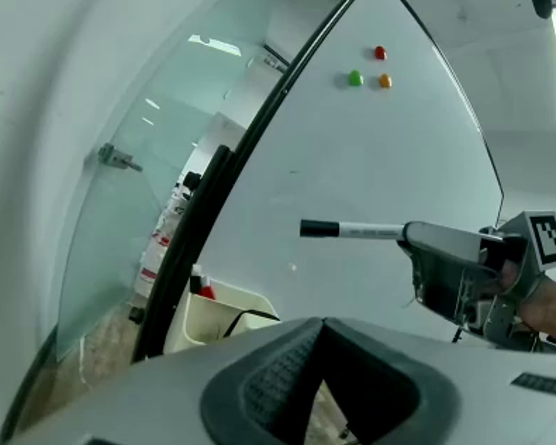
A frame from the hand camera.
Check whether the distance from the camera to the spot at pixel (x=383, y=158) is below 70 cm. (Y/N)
Y

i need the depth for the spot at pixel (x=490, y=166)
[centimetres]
Close to 60 cm.

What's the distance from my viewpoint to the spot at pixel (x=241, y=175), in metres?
Its depth is about 0.28 m.

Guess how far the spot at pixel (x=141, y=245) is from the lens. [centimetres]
That's 138 cm.

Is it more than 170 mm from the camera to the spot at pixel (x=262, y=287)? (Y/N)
Y

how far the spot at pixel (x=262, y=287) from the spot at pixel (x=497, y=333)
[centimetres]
~31 cm

